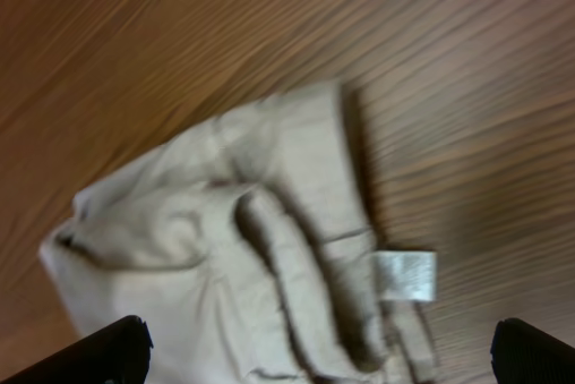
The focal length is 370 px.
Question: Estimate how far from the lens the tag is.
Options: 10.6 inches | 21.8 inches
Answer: 10.6 inches

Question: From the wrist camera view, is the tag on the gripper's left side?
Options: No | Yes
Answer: No

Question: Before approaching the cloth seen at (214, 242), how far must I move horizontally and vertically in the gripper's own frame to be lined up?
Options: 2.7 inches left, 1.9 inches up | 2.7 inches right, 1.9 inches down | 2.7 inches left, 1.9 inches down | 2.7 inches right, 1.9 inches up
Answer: 2.7 inches left, 1.9 inches down

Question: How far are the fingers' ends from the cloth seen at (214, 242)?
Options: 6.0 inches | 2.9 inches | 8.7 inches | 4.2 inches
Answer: 6.0 inches

